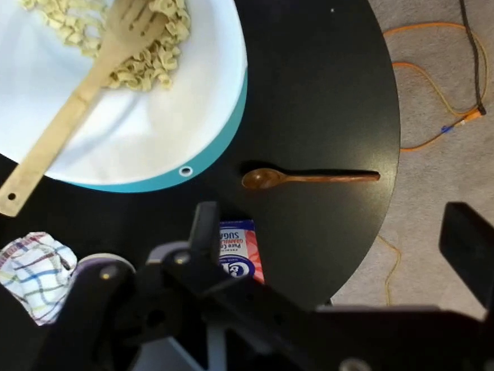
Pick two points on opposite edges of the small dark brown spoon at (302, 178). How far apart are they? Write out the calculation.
Physical size ≈ 23.0 cm
Opposite edges: (242, 178), (379, 178)
Apparent size = 379 - 242 = 137 px
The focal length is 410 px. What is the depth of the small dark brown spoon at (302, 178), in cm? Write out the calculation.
Distance from the camera = focal length · physical size / apparent size = 410 · 23.0 / 137 = 68.8 cm
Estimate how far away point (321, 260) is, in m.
0.790
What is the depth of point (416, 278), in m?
2.047
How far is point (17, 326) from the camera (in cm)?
78.8
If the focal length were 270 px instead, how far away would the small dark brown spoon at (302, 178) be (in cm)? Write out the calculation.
Distance from the camera = focal length · physical size / apparent size = 270 · 23.0 / 137 = 45.3 cm
